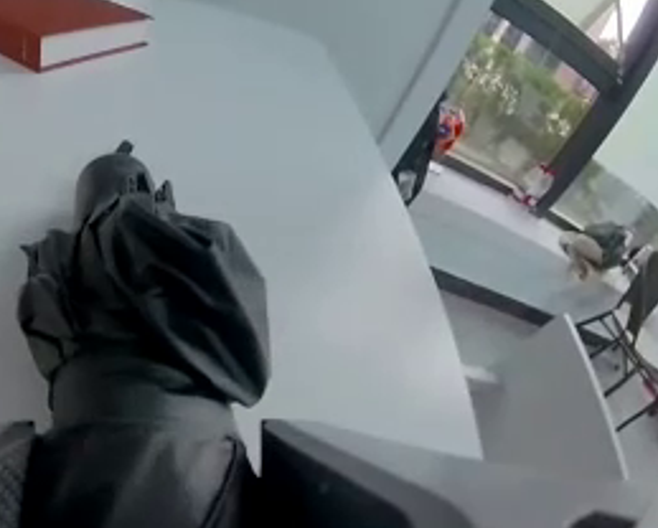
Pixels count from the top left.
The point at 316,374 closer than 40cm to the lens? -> Yep.
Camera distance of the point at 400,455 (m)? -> 0.097m, roughly.
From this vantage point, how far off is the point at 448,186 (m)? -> Roughly 1.630m from the viewpoint.
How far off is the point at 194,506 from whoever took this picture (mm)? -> Around 81mm.
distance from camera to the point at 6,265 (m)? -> It's roughly 0.135m from the lens.
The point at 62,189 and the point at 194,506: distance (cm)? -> Estimated: 19.1cm.
